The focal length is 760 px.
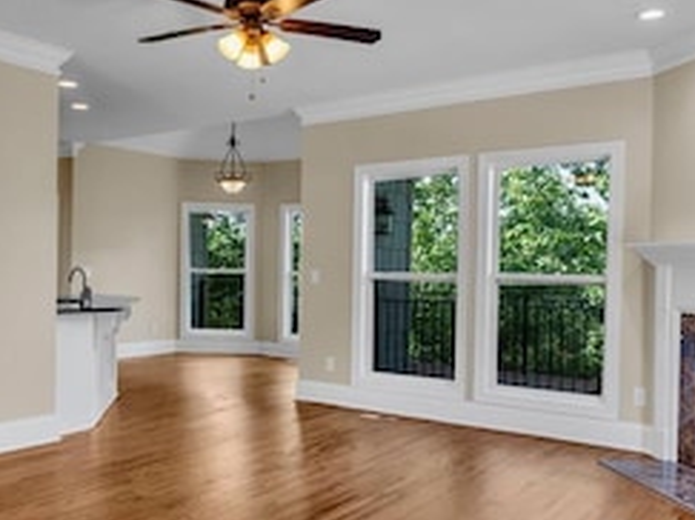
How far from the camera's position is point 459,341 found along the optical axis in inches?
247

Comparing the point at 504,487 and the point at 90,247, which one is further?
the point at 90,247

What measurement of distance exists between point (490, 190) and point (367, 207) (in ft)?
3.94

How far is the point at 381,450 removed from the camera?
17.4 feet

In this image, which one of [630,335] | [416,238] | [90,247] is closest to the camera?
[630,335]

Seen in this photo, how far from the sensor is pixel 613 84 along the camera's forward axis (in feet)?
18.3

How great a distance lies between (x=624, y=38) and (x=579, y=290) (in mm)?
1810

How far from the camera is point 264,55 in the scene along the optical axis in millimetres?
3760

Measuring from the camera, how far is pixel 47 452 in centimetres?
487

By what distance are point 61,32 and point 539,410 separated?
4326mm

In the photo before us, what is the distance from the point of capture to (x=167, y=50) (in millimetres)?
5063

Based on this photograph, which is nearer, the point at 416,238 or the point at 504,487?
the point at 504,487

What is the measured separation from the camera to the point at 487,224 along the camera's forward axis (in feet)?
20.3

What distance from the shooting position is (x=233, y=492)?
4.20 metres

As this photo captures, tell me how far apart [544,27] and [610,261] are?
1770 millimetres

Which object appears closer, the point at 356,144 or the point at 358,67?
the point at 358,67

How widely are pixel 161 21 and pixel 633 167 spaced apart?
335 cm

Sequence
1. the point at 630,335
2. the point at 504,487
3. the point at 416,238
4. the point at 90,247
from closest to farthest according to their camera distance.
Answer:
the point at 504,487, the point at 630,335, the point at 416,238, the point at 90,247

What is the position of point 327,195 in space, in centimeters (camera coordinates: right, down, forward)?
(-22, -60, 704)

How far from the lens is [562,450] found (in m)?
5.46

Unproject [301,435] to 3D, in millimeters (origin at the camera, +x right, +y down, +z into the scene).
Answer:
(-373, 1320, 5685)

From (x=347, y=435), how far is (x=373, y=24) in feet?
9.66

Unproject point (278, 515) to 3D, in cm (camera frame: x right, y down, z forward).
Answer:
(-37, 130, 384)
